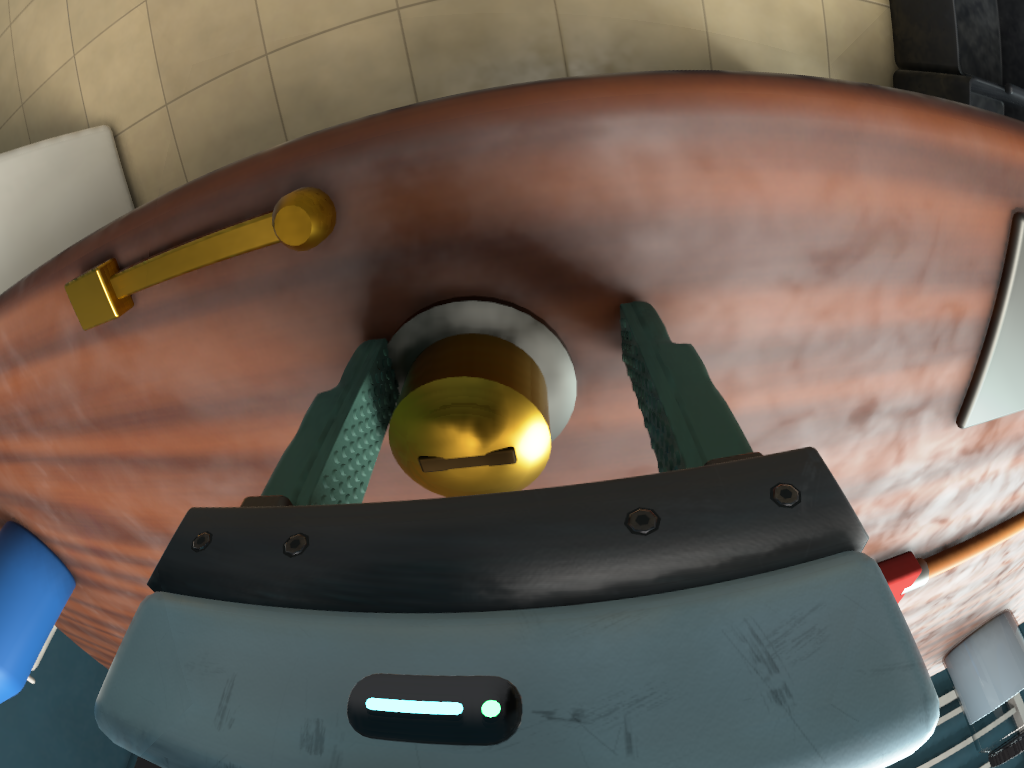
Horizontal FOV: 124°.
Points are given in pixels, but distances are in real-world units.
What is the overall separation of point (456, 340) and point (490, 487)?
0.045m

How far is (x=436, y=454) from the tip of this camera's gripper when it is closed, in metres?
0.043

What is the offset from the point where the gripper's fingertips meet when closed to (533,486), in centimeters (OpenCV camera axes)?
(1.1, 5.4, 3.7)

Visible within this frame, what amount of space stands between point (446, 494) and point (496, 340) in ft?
0.163

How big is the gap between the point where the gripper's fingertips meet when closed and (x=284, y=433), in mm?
99

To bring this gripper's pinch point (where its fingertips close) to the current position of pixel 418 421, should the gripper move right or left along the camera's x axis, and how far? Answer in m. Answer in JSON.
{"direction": "left", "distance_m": 0.023}

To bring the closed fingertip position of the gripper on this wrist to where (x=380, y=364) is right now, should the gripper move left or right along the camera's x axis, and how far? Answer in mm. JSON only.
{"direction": "left", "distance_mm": 38}

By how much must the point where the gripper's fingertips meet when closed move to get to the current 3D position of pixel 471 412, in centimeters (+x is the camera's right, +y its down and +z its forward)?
(-0.8, 2.0, -2.9)

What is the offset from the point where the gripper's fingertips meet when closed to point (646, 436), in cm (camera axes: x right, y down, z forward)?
(5.3, 3.2, 2.2)

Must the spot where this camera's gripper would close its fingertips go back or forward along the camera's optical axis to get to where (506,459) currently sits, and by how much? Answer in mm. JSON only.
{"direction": "back", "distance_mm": 22}

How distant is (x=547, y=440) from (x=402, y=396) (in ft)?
0.141

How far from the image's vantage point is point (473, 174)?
12.3 cm

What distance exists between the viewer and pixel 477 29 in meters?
0.732

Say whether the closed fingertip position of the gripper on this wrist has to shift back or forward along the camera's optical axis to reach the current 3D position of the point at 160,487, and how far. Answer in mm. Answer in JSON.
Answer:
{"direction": "forward", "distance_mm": 51}

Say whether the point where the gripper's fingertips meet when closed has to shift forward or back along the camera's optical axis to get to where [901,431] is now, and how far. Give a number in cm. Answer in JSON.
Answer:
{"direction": "forward", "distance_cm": 2.1}

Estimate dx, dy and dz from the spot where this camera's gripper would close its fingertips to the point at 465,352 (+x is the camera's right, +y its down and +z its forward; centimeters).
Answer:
(-1.1, 0.3, -1.8)

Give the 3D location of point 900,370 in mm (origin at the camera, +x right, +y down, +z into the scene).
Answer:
(166, -6, 154)

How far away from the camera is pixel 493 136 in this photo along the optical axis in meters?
0.117

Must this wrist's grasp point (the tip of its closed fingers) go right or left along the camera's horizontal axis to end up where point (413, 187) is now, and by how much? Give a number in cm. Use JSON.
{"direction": "left", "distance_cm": 2.6}

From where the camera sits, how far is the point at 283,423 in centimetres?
17.4
